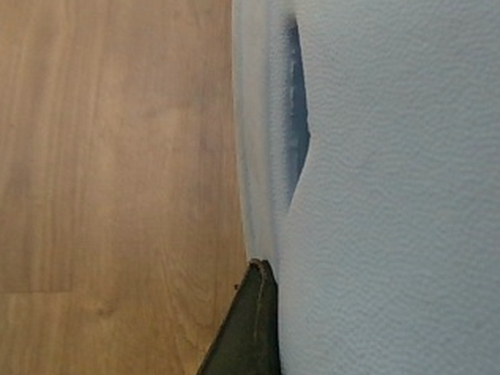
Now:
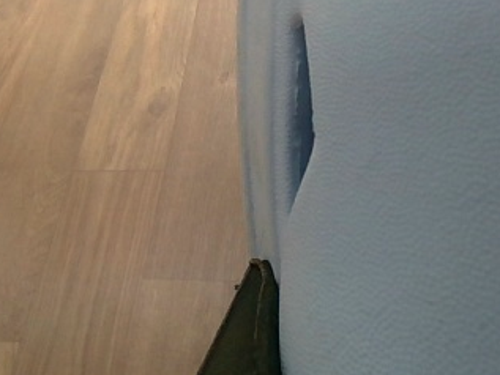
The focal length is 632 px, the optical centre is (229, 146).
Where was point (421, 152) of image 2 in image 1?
moved
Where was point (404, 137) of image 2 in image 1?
moved
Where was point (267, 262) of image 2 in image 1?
on the gripper
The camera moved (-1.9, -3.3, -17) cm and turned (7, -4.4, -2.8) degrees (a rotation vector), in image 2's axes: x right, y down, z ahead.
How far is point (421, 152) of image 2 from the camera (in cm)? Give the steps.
Same point in image 1: it moved, so can't triangulate
Estimated depth ≈ 6.8 cm
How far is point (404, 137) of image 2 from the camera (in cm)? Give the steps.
Same point in image 1: it moved, so can't triangulate
Estimated depth ≈ 6.9 cm
